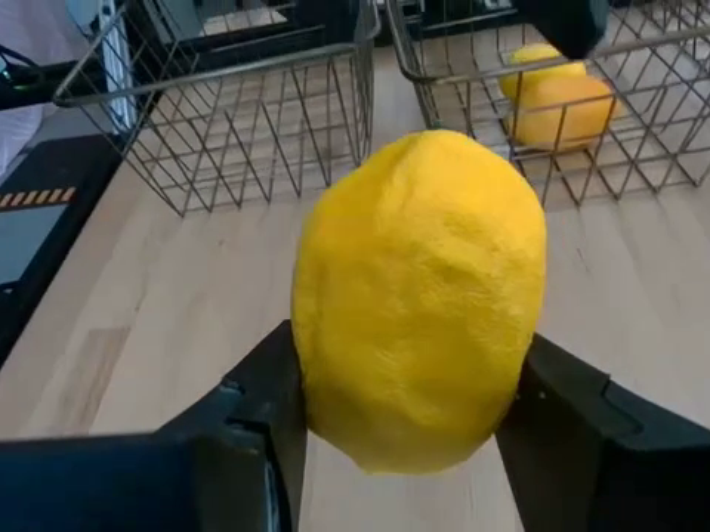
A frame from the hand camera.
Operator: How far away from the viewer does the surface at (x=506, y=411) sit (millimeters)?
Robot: Maybe 86 mm.
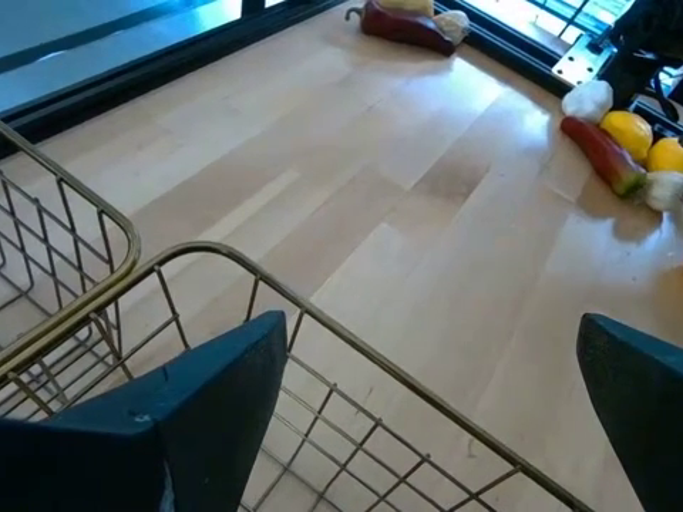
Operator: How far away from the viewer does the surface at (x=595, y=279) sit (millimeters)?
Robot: Maybe 404 mm.
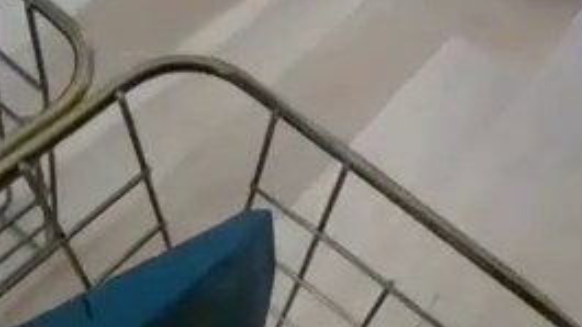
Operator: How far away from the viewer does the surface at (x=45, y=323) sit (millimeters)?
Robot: Maybe 79 mm.
